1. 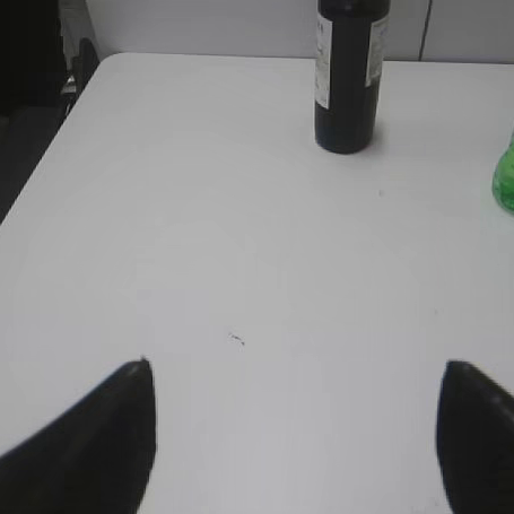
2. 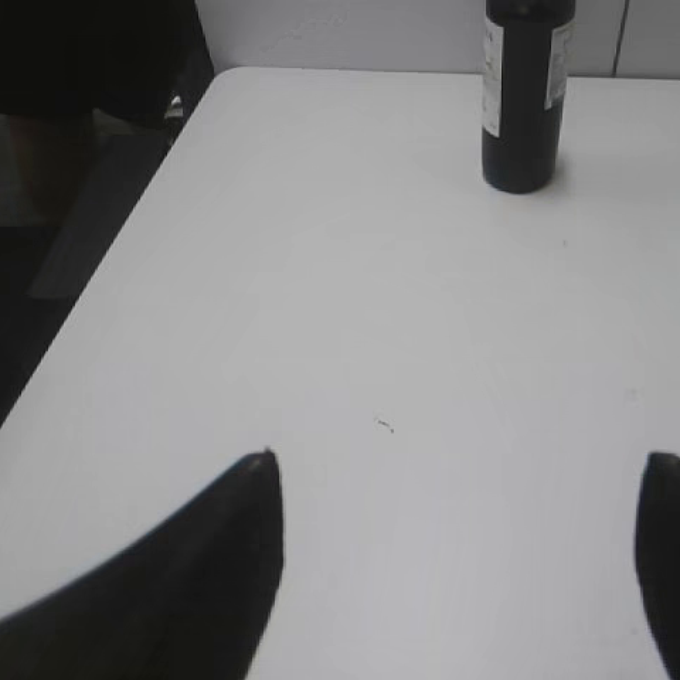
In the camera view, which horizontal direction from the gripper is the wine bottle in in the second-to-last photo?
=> right
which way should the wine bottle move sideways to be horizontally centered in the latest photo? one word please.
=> left
